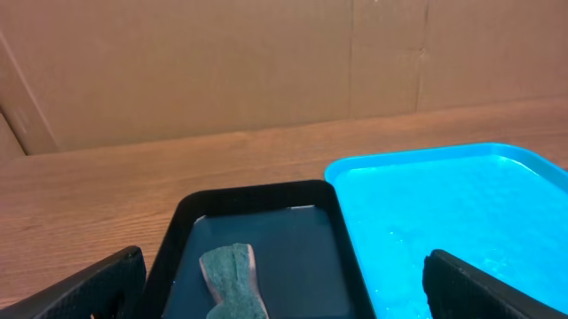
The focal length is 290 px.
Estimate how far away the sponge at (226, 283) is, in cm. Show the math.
Actual span ≈ 4.5 cm
Opposite edges: (207, 286), (256, 280)
Apparent span = sqrt((256 - 207)^2 + (286 - 280)^2) = 49 px
Depth = focal length * actual span / apparent span = 290 * 4.5 / 49 = 26.6 cm
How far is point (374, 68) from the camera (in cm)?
57.6
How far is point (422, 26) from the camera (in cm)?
54.2
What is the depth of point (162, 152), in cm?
57.7
